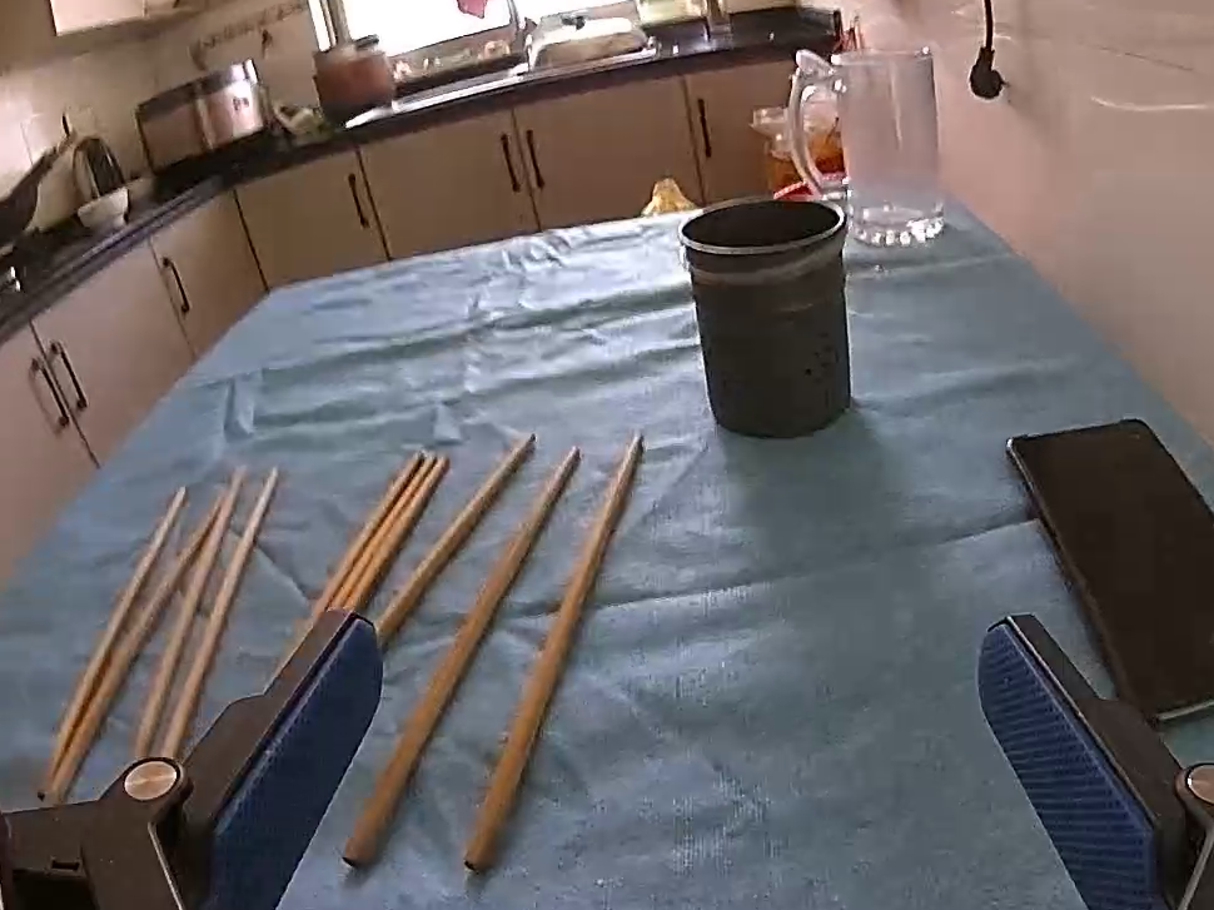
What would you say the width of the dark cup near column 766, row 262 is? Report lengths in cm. 7.1 centimeters
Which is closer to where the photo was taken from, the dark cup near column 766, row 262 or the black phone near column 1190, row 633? the black phone
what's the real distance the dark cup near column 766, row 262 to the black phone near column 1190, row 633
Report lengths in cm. 23.0 centimeters
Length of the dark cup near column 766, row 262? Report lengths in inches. 4.9 inches
